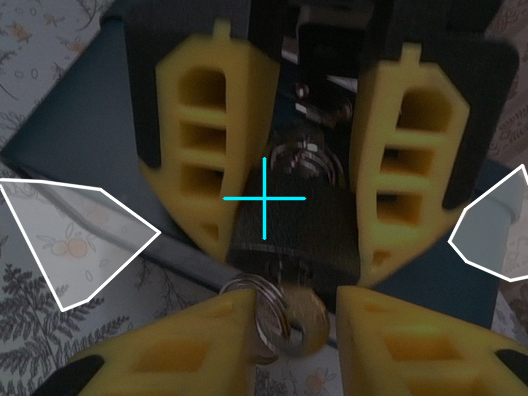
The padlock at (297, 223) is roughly 3.2 centimeters across.
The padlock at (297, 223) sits 10.2 centimeters from the camera.
